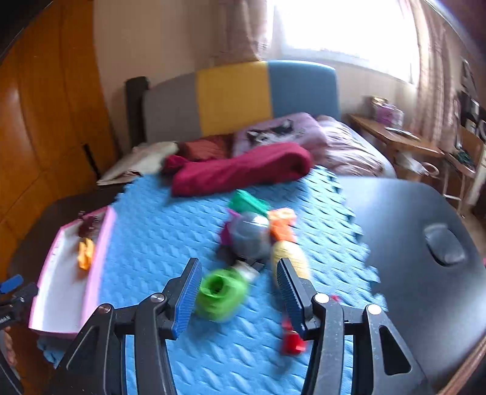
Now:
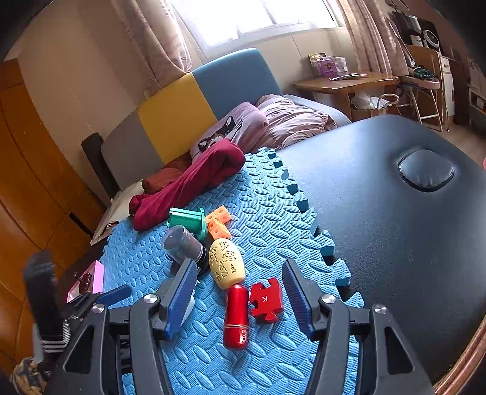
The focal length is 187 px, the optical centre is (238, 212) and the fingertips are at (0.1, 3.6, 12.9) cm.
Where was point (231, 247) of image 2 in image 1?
[300, 254]
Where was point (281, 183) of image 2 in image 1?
[342, 210]
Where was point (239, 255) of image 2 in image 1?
[306, 264]
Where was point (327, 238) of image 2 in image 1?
[375, 274]
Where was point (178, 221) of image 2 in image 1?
[248, 207]
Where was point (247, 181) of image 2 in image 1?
[308, 193]
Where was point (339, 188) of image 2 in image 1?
[381, 233]
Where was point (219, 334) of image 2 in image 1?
[270, 338]
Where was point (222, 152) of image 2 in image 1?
[298, 156]
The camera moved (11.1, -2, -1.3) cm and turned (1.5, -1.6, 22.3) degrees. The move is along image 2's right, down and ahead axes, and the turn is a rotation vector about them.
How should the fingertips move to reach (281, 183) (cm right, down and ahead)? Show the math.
In image 1: (342, 210)
Lens distortion: too large to triangulate
Depth ≈ 32.2 cm
Right of the camera ≈ 7.6 cm
Down from the camera ≈ -5.1 cm
Offset = (right, down, depth) − fingertips = (7.6, -5.1, 32.2) − (0.1, 3.6, 12.9) = (7.5, -8.7, 19.3) cm
If I closed now, would that point be between the fingertips? no
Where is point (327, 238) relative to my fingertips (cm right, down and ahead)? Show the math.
In image 1: (375, 274)
Lens distortion: too large to triangulate
Depth ≈ 20.9 cm
Right of the camera ≈ 10.8 cm
Down from the camera ≈ 3.3 cm
Offset = (right, down, depth) − fingertips = (10.8, 3.3, 20.9) − (0.1, 3.6, 12.9) = (10.7, -0.3, 8.0) cm
If I closed now, would that point be between the fingertips? no
